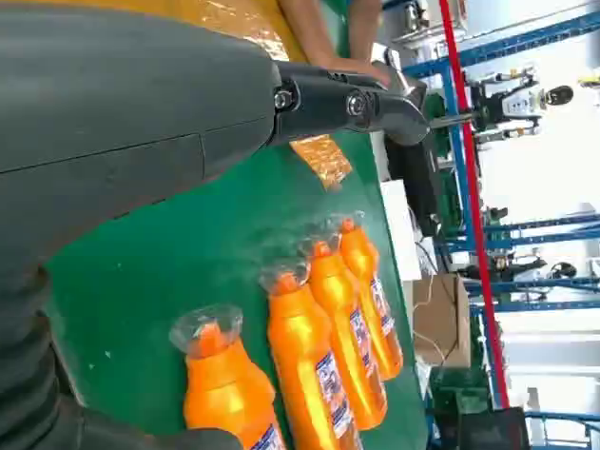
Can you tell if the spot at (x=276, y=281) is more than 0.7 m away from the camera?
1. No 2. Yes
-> 1
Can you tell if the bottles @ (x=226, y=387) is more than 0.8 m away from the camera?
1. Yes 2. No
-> 2
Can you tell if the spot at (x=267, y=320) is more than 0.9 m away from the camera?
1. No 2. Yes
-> 1
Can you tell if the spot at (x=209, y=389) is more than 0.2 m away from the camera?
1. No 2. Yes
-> 2
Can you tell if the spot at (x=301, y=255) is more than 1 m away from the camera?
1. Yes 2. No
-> 2
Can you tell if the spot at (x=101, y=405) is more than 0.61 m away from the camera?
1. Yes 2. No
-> 2
